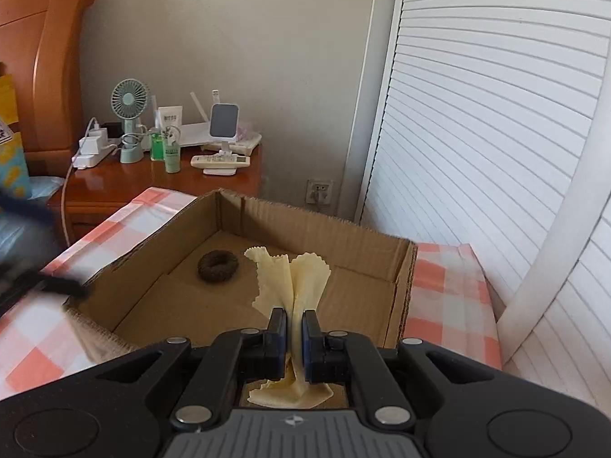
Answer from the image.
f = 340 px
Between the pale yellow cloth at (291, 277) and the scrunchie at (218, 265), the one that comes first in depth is the pale yellow cloth.
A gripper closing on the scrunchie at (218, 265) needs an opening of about 45 millimeters.
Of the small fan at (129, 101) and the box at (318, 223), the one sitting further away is the small fan.
